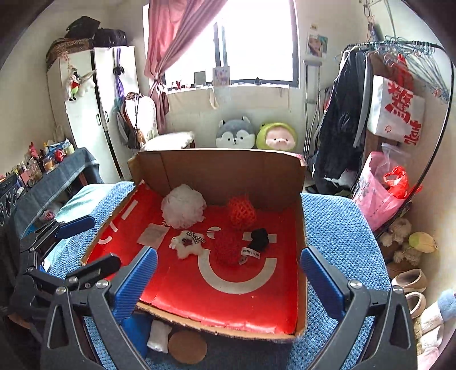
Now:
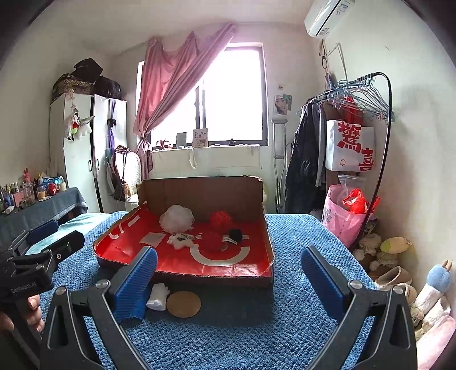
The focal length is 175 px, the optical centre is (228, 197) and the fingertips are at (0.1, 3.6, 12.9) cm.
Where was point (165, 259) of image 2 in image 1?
[166, 273]
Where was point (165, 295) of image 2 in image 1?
[166, 334]
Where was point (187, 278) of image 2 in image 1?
[189, 327]
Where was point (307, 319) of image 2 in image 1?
out of view
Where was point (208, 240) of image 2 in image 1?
[222, 248]
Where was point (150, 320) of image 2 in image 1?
[153, 360]
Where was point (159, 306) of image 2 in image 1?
[161, 350]
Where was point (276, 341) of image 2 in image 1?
out of view
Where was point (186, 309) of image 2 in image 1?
[189, 355]
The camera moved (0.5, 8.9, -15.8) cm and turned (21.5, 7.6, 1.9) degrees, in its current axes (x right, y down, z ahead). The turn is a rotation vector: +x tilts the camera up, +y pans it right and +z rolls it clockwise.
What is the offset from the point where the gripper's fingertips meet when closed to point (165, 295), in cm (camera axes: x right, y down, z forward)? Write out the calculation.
In image 1: (166, 334)
Lens distortion: too large to triangulate
Estimated depth ≈ 23.9 cm
Right of the camera ≈ -10.3 cm
Down from the camera ≈ 15.8 cm
Offset = (right, down, depth) - fingertips = (-10.3, 15.8, 23.9) - (0.1, 3.6, 12.9) = (-10.4, 12.2, 11.0) cm
Between the fingers? no
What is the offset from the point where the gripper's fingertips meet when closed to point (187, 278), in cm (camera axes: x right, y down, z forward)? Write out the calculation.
In image 1: (189, 327)
Lens distortion: too large to triangulate
Estimated depth ≈ 25.2 cm
Right of the camera ≈ -6.6 cm
Down from the camera ≈ 12.9 cm
Offset = (right, down, depth) - fingertips = (-6.6, 12.9, 25.2) - (0.1, 3.6, 12.9) = (-6.7, 9.3, 12.3) cm
Between the fingers? no
